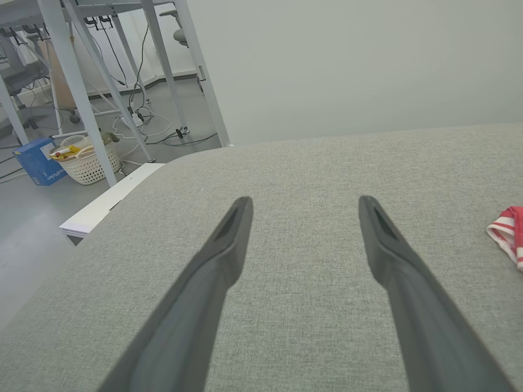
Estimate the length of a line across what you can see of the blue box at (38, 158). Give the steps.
True size ~ 22.2 cm
Edges: (30, 142), (52, 183)
Size in pixels = sqrt((52 - 30)**2 + (183 - 142)**2) = 47 px
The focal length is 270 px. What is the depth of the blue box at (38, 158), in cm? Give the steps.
Distance from the camera = focal length * true size / size in pixels = 270 * 22.2 / 47 = 127.5 cm
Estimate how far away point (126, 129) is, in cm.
184.0
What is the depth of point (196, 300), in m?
0.065
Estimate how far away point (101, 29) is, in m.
2.106
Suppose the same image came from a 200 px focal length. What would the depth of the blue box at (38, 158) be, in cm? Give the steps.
Distance from the camera = focal length * true size / size in pixels = 200 * 22.2 / 47 = 94.5 cm
